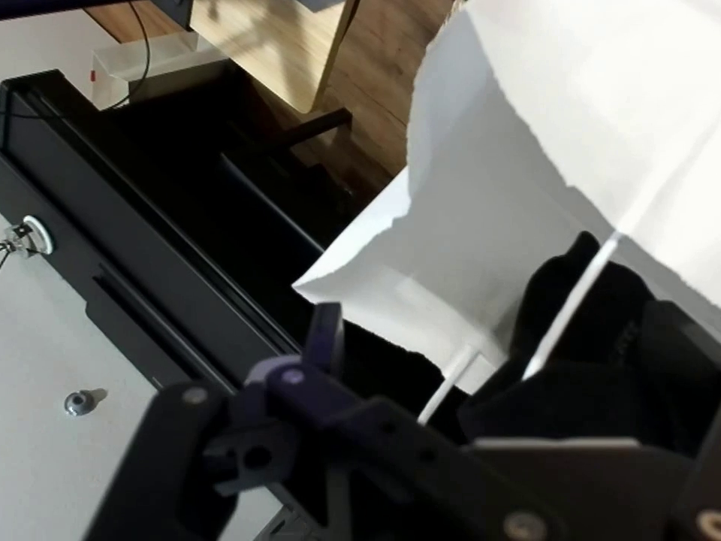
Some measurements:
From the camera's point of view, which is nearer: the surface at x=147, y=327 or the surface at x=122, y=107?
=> The surface at x=147, y=327.
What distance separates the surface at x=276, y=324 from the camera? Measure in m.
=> 1.22 m.
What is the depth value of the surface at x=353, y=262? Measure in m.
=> 0.23 m.
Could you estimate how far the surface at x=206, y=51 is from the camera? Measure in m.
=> 2.06 m.
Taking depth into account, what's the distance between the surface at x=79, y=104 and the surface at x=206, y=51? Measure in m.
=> 0.67 m.
